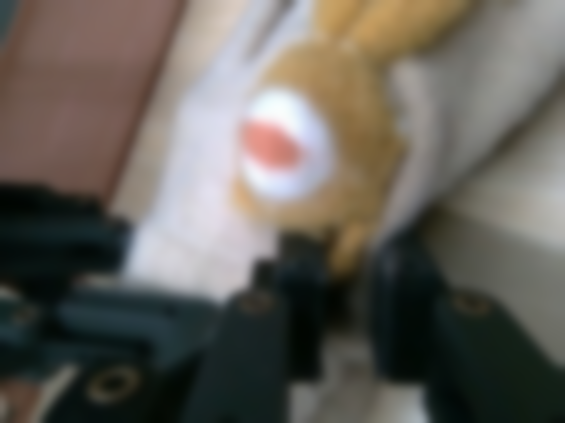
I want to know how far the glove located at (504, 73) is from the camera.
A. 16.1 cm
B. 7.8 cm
B
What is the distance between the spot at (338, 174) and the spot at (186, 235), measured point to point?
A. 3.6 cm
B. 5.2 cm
B
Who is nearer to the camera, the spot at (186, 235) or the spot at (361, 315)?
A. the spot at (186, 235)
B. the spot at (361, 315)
B
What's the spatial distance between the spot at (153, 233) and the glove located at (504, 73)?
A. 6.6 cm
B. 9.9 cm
B
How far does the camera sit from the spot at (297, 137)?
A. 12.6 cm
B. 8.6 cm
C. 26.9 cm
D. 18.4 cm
B
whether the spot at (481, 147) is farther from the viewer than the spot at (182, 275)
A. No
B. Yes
A
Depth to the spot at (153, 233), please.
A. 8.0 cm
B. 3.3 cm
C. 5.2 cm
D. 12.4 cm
D
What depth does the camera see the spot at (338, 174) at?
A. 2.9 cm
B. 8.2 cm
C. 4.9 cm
B
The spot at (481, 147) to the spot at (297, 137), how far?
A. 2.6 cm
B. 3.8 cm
B
